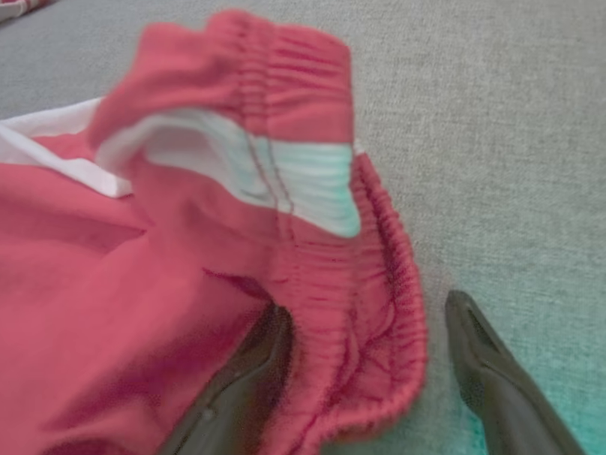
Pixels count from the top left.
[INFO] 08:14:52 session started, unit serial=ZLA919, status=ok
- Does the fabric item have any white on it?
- Yes, it has white stripes.
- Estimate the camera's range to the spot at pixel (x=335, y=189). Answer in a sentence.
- The spot at pixel (x=335, y=189) sits about 77 mm away.
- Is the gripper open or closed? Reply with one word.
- Open
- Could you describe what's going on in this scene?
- A red piece of clothing with white stripes and a gathered edge lies bunched up on a grey, woven-looking surface. Two dark gripper fingers reach in from the bottom of the view, one over the fabric and one beside it. The lower right of the surface has a teal tint.
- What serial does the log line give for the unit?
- The log line gives the unit serial as ZLA919.
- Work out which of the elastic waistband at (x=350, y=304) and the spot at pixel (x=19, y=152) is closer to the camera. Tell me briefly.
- The elastic waistband at (x=350, y=304), I think.
